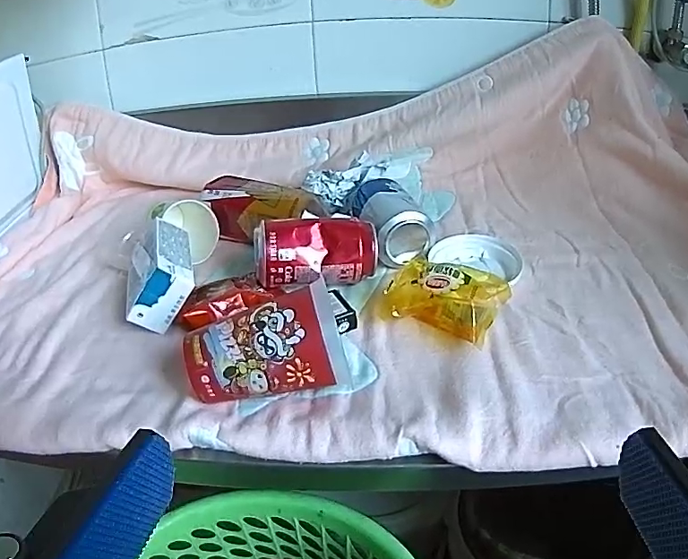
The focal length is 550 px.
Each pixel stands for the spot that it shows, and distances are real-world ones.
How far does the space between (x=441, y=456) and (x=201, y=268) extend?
0.354 m

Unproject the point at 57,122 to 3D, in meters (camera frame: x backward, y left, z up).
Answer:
(-0.759, 0.453, 0.243)

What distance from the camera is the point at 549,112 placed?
0.667m

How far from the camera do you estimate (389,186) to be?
23.45 inches

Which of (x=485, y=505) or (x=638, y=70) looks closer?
(x=638, y=70)

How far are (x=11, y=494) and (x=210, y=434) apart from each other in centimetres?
52.2

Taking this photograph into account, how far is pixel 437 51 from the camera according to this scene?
0.711 meters

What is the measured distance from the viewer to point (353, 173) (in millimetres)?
625

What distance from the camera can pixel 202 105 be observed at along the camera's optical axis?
2.530 feet

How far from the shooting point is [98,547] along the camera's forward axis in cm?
8.1

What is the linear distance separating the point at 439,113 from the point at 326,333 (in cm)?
42.9

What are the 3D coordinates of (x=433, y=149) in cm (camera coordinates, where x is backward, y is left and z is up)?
(-72.1, -11.8, 17.5)

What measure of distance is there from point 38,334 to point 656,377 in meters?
0.581

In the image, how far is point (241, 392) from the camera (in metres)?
0.394

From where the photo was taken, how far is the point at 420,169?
75.2 cm

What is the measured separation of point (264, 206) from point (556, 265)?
31.6 cm

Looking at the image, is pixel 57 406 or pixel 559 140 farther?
pixel 559 140

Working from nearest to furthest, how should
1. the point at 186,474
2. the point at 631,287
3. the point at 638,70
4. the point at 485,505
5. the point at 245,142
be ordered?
the point at 186,474 → the point at 631,287 → the point at 638,70 → the point at 485,505 → the point at 245,142

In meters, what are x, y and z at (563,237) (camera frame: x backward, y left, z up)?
(-0.598, -0.251, 0.048)

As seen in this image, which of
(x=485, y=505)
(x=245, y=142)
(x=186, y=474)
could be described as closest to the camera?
(x=186, y=474)

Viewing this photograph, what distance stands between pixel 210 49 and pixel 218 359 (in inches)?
20.87

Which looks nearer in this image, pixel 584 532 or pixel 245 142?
pixel 584 532

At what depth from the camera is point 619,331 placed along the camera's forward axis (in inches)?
17.74
